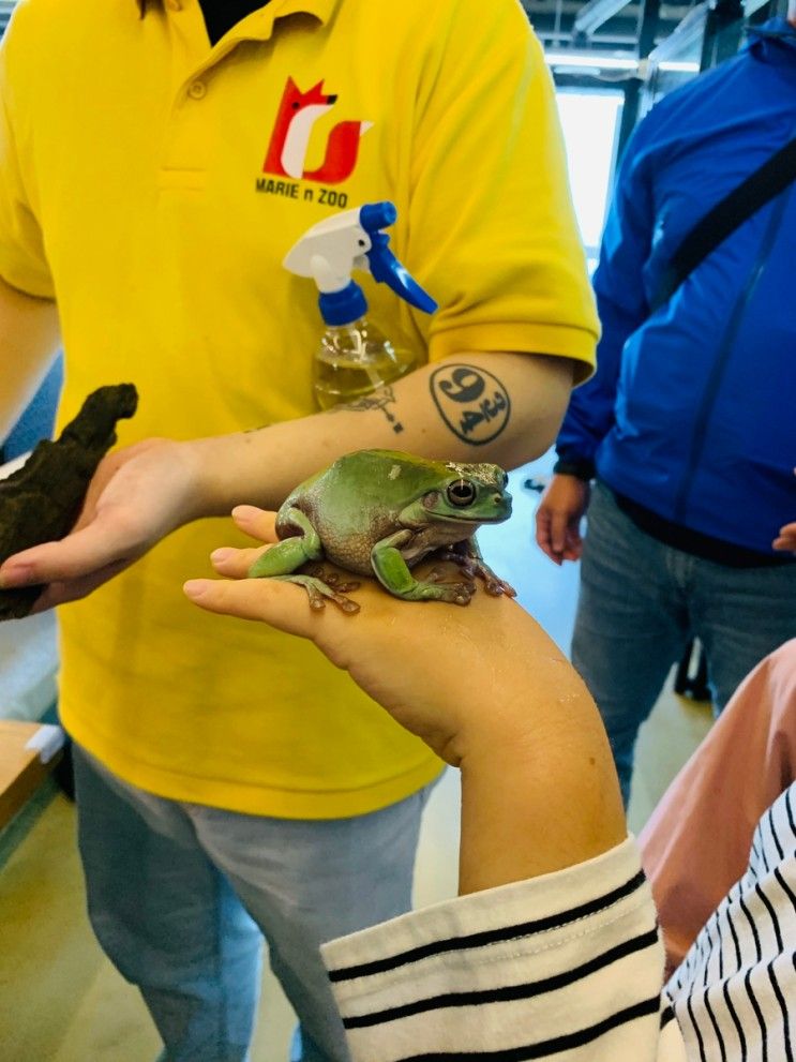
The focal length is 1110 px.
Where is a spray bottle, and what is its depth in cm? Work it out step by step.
Location: (346, 301)
Endpoints: (350, 211), (357, 398)
Apparent span = sqrt((357 - 350)^2 + (398 - 211)^2) = 187 px
Real span ≈ 16.0 cm
Depth = focal length * real span / apparent span = 1110 * 16.0 / 187 = 95.0 cm
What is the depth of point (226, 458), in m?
0.952
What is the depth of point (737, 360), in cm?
132.2
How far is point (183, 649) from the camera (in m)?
1.042
